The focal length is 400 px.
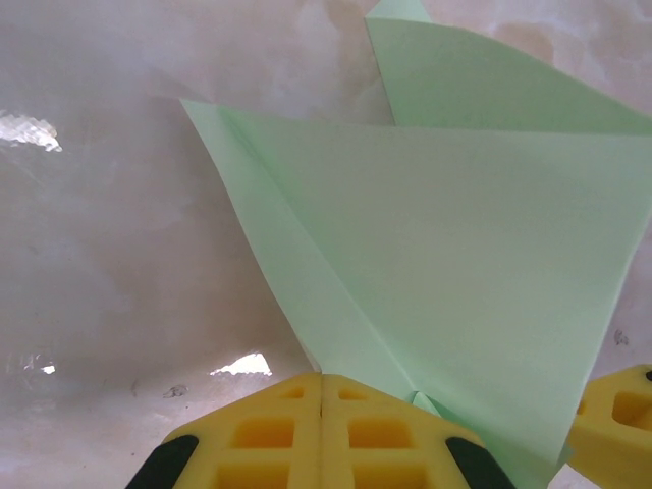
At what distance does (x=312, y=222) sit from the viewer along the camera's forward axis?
0.337 ft

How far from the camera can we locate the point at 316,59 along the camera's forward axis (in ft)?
0.314

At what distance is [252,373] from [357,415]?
0.149 ft

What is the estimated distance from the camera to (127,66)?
0.082 m

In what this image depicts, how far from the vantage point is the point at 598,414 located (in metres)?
0.099

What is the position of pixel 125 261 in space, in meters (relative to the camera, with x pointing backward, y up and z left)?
(-0.091, -0.003, 0.044)

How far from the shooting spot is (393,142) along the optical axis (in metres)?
0.098

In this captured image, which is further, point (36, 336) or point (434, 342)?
point (434, 342)

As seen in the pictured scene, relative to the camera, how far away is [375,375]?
115 mm

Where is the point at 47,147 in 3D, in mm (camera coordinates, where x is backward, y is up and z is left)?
(-80, 20, 55)

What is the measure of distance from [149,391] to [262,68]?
0.272 ft

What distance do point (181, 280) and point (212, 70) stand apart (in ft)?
0.159

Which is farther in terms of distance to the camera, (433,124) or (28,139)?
(433,124)

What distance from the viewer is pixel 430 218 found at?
0.332 ft

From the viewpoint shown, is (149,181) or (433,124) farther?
(433,124)

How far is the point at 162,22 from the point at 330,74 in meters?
0.039

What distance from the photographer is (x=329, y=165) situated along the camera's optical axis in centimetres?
9.9

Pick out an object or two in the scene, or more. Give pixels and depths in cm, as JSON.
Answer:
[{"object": "paper", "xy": [459, 285], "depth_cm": 10.3}]
